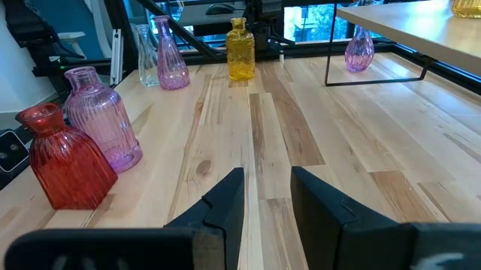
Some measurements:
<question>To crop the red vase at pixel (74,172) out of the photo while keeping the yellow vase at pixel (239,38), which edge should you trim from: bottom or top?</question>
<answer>bottom</answer>
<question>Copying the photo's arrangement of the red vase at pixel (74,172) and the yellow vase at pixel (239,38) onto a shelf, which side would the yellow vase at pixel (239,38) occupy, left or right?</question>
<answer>right</answer>
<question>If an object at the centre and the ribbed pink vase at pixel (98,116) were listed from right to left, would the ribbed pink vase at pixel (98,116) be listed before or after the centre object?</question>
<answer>after</answer>
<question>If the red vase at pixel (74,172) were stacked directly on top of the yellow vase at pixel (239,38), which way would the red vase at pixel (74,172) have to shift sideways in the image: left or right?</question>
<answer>right</answer>
